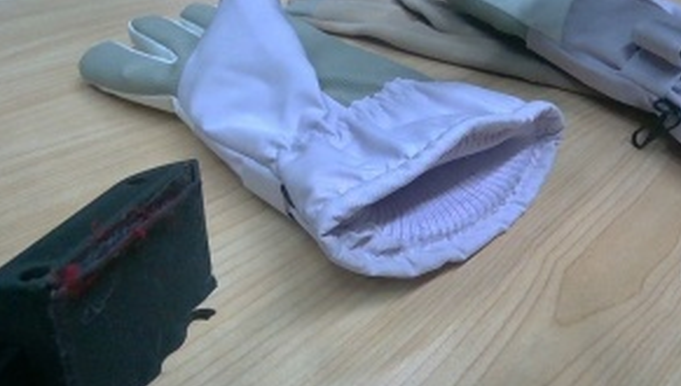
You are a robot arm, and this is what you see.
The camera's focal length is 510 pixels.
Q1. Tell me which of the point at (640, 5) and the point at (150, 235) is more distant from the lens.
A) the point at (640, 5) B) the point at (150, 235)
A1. A)

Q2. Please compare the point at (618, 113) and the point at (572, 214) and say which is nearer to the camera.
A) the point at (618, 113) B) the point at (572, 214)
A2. B)

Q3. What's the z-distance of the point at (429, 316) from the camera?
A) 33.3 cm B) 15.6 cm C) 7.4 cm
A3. B)

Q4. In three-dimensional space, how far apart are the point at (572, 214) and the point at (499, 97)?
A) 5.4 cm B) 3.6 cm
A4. A)

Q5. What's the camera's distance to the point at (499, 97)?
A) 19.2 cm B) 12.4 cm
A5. A)

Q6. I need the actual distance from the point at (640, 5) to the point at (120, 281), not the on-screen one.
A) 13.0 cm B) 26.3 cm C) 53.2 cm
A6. B)

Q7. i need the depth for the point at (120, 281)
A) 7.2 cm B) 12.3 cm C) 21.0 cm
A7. A)

